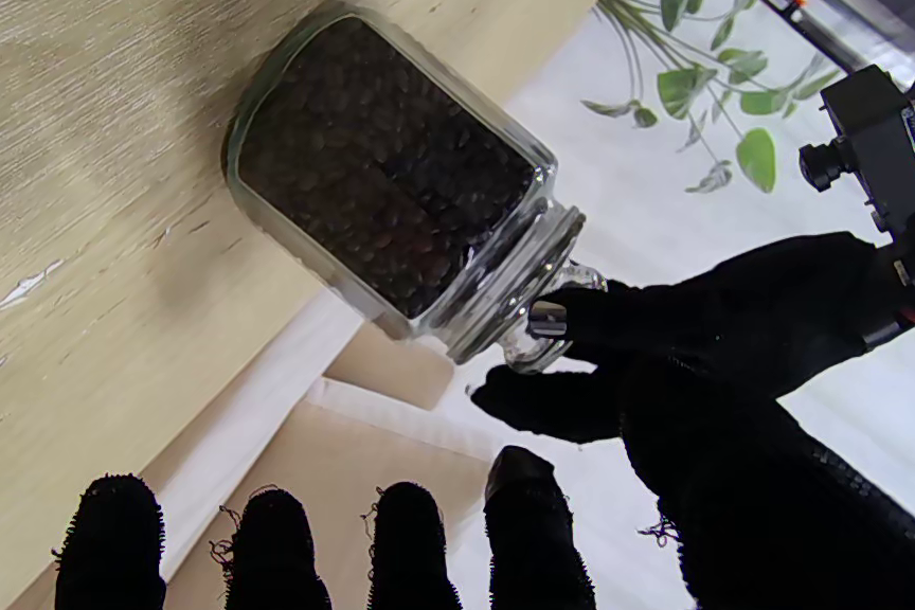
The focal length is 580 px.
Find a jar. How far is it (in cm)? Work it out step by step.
Location: (390, 163)
Endpoints: (257, 70), (535, 295)
Apparent span = √((535 - 257)² + (295 - 70)²) = 358 px
Real span ≈ 15.0 cm
Distance = focal length × real span / apparent span = 580 × 15.0 / 358 = 24.3 cm
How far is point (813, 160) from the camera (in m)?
0.210
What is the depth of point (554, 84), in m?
0.886
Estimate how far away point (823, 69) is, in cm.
95.8
